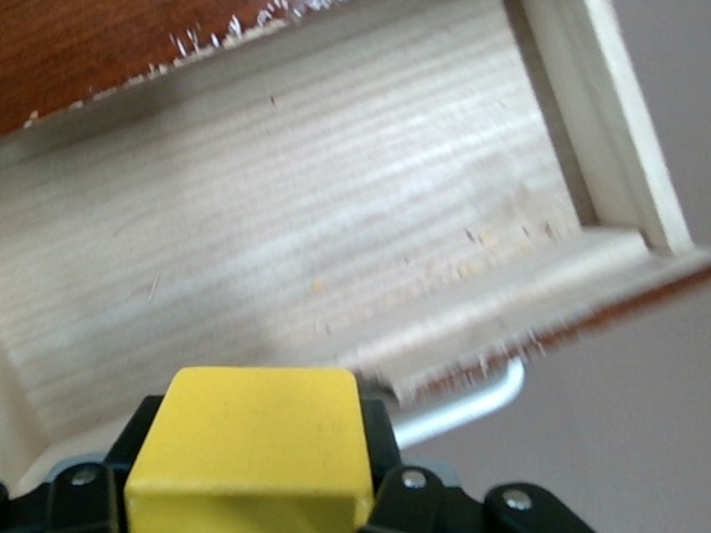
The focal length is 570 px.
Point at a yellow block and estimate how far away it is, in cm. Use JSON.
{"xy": [250, 476], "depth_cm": 11.7}
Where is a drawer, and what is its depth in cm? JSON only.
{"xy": [407, 187], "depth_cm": 28.5}
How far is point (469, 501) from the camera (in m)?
0.115
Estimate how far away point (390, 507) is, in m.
0.105
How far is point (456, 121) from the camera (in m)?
0.283
